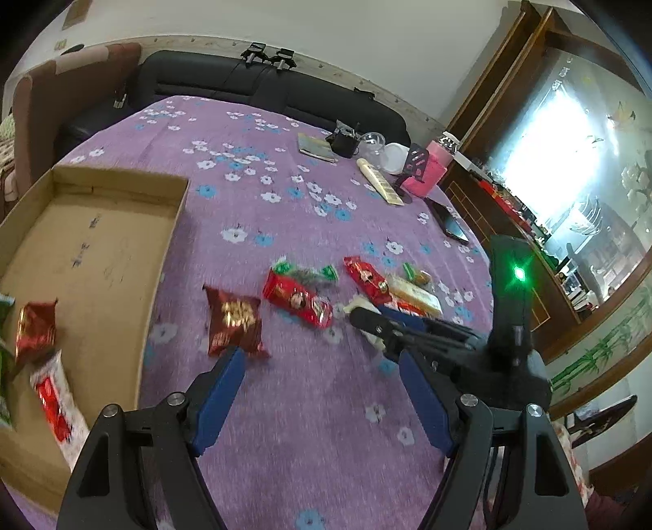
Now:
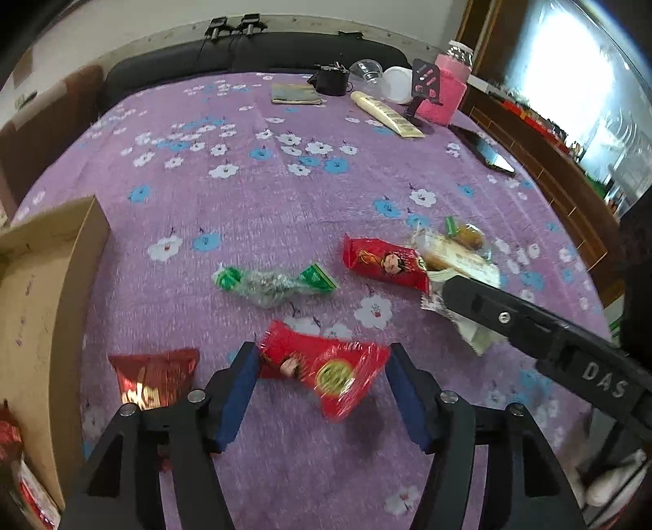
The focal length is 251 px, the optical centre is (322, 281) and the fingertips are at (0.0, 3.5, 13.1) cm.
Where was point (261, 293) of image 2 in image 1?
[304, 275]
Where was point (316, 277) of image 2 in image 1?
[330, 272]
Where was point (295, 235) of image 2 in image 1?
[318, 251]
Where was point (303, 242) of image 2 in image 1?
[322, 256]
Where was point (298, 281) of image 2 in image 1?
[321, 273]
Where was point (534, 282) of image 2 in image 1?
[465, 314]
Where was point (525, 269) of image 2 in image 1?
[459, 305]
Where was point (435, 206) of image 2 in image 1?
[402, 254]
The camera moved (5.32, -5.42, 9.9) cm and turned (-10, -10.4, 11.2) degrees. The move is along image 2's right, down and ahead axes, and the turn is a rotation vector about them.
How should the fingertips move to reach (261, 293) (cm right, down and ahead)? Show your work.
Same point in image 1: (304, 275)
Lens distortion: small
Without the rotation = (304, 275) rotated by (10, 10.4, -11.2) degrees = (344, 230)
Disparity in x = 344 − 261 = 83 px
Pixels from centre = 344 − 322 = 22 px
Depth = (focal length × move right − pixels from centre × move ahead) / disparity = (251 × 5.32 − 22 × 9.9) / 83 = (1335.32 − 217.8) / 83 = 1117.52 / 83 = 13.5 cm
Right of the camera = (x − centre x) × depth / focal length = (261 − 322) × 13.5 / 251 = -3.3 cm
Down from the camera = (y − centre y) × depth / focal length = (293 − 281) × 13.5 / 251 = 0.6 cm
Offset = (right, down, depth) − fingertips = (-3.3, 0.6, 13.5) − (0.0, 3.5, 13.1) = (-3.3, -2.9, 0.4) cm
Between the fingers? no
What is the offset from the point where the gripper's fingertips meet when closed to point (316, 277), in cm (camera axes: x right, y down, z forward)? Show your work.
Same point in image 1: (330, 272)
Lens distortion: small
Without the rotation = (330, 272) rotated by (10, 10.4, -11.2) degrees = (370, 221)
Disparity in y = 221 − 277 = -56 px
Pixels from centre = 221 − 281 = -60 px
Depth = (focal length × move down − pixels from centre × move ahead) / disparity = (251 × (-5.42) − (-60) × 9.9) / (-56) = (-1360.42 − (-594)) / (-56) = -766.42 / (-56) = 13.7 cm
Right of the camera = (x − centre x) × depth / focal length = (316 − 322) × 13.7 / 251 = -0.3 cm
Down from the camera = (y − centre y) × depth / focal length = (277 − 281) × 13.7 / 251 = -0.2 cm
Offset = (right, down, depth) − fingertips = (-0.3, -0.2, 13.7) − (0.0, 3.5, 13.1) = (-0.3, -3.7, 0.6) cm
Between the fingers? no
